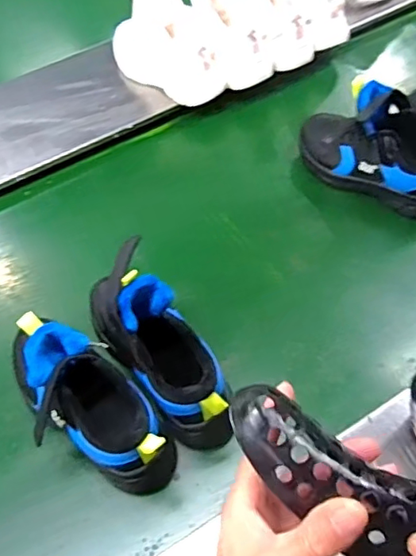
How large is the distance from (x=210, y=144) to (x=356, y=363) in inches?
17.52

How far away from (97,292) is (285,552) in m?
0.403

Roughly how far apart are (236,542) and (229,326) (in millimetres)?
361

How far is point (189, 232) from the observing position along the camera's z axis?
75.8 cm

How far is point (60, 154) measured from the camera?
0.837m

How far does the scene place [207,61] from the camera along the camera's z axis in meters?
0.843

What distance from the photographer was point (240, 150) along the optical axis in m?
0.893

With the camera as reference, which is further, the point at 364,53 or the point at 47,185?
the point at 364,53

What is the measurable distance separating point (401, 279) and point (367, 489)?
17.80 inches

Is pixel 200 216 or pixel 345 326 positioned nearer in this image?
pixel 345 326

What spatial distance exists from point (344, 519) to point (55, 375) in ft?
1.071

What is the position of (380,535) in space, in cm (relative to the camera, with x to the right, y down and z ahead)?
(9.3, 13.8, 28.0)

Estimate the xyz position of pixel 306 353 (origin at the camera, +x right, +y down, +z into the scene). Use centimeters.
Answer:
(11.4, 8.9, 62.6)

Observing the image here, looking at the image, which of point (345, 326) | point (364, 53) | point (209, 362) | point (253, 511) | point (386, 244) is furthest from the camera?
point (364, 53)

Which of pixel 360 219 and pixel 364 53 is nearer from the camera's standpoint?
pixel 360 219

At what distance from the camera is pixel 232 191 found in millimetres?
825

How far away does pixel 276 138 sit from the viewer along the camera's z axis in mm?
908

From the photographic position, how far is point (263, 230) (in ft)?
2.474

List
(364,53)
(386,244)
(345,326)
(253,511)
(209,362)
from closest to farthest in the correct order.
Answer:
1. (253,511)
2. (209,362)
3. (345,326)
4. (386,244)
5. (364,53)

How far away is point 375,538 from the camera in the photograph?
28.0cm

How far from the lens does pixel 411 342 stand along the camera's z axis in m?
0.627

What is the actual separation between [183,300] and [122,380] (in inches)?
6.64

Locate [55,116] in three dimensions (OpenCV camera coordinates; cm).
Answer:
(-23.8, -24.9, 86.8)
